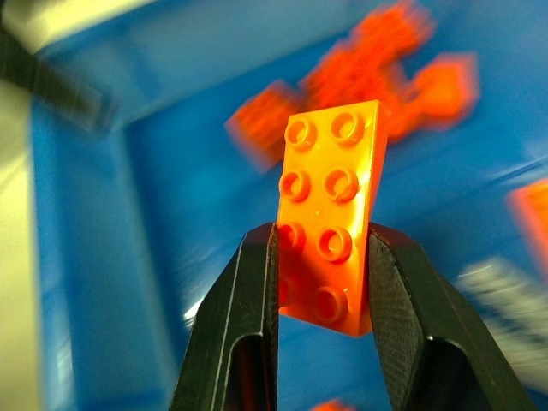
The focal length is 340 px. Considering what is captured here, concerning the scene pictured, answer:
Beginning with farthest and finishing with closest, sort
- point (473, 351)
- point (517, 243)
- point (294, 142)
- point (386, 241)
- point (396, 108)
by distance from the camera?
point (396, 108) → point (517, 243) → point (294, 142) → point (386, 241) → point (473, 351)

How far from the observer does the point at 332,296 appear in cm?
8.8

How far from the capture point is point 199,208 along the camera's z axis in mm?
173

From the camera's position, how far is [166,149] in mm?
191

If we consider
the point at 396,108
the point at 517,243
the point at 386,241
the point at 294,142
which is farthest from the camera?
the point at 396,108

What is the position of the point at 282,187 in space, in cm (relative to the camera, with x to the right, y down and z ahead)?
(0.4, -0.5, 10.1)

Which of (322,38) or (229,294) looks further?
(322,38)

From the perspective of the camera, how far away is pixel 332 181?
3.70 inches

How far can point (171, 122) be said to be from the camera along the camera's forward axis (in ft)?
0.649

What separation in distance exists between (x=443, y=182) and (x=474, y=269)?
41 mm

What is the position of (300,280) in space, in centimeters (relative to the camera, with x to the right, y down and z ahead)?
(0.8, 2.1, 9.4)

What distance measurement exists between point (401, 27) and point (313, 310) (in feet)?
0.576

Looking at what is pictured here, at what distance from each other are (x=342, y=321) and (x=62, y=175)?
166mm

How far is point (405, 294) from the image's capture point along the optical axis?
2.56 inches

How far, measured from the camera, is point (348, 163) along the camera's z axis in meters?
0.093

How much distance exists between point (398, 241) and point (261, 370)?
1.61 inches

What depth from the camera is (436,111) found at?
0.168 meters

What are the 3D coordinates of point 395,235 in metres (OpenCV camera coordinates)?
(0.030, 0.007, 0.082)

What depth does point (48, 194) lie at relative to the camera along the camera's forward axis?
172 millimetres

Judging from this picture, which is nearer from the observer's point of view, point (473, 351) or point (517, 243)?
point (473, 351)

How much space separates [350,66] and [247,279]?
0.515 ft

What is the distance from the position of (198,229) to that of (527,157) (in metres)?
0.158

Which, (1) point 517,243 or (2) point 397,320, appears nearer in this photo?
(2) point 397,320
